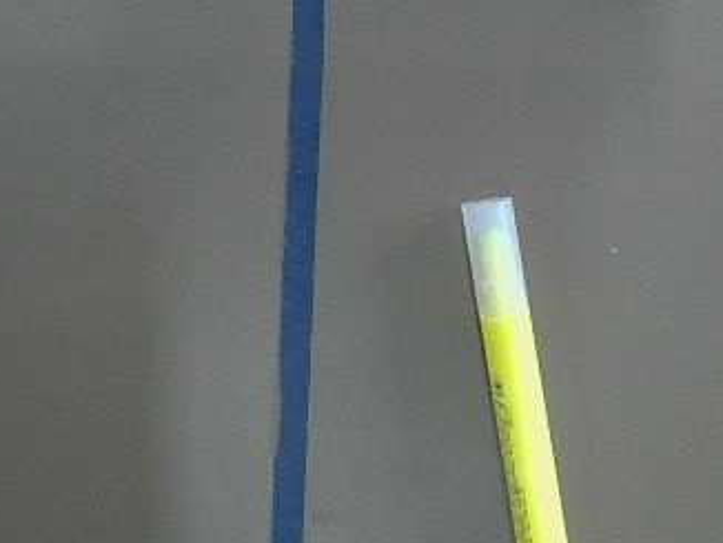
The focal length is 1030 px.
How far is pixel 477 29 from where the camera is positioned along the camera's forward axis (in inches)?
12.40

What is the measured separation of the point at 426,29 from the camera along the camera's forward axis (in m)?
0.31

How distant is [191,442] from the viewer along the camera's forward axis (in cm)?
33.0

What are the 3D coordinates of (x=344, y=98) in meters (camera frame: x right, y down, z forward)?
(-0.005, -0.054, 0.316)

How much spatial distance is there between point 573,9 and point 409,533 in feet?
0.57

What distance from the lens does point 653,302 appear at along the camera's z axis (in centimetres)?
33.1

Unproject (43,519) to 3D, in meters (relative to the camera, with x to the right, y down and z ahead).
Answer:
(-0.101, 0.079, 0.332)

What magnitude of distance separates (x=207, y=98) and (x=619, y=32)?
130mm

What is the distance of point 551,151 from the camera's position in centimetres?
32.2

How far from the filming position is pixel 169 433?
0.33 m

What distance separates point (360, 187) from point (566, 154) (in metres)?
0.07

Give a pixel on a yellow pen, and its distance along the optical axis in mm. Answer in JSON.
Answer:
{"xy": [520, 408], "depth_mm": 324}

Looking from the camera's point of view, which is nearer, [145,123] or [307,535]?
[145,123]

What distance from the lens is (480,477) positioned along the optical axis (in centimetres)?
33.7

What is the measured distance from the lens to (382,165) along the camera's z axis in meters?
0.32

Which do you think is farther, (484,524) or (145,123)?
(484,524)

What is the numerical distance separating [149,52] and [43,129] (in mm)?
41
